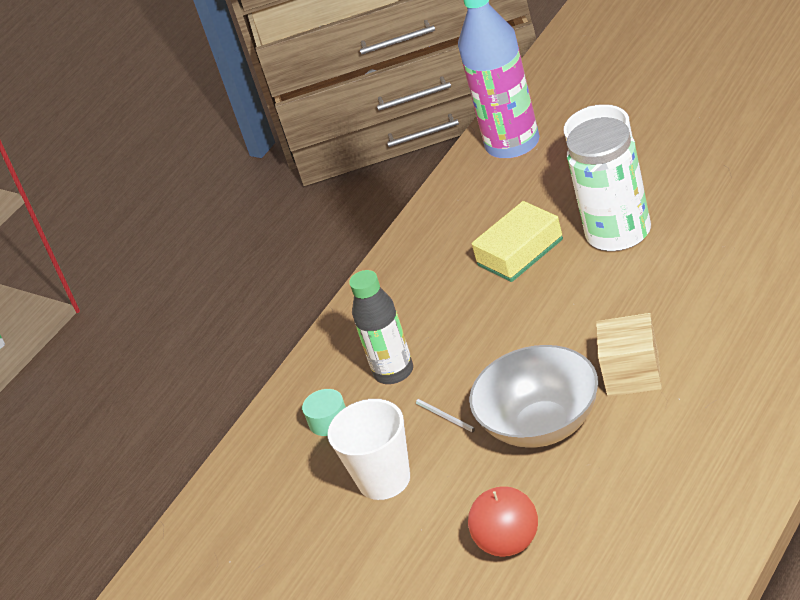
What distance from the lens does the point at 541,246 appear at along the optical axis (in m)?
2.168

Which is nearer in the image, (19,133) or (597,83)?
(597,83)

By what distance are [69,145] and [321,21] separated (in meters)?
0.717

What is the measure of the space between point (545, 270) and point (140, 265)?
1.730 meters

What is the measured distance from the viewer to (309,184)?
3794 mm

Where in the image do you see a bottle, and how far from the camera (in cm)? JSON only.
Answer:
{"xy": [379, 329], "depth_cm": 202.6}

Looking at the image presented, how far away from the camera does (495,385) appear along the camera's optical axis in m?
1.997

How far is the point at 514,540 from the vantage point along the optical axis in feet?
5.961

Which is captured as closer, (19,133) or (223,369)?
(223,369)

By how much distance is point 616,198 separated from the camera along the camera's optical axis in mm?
2099

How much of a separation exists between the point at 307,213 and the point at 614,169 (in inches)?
67.90

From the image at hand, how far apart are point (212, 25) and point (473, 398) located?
1914 millimetres

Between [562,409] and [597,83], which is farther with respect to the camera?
[597,83]

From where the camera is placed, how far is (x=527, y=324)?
2097 millimetres

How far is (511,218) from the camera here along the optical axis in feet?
7.171

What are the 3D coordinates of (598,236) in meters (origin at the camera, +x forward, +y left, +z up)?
(2.141, -0.222, 0.071)

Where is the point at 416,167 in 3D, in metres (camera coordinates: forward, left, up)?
(3.776, -0.033, 0.262)

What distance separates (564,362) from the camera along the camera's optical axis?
1.990m
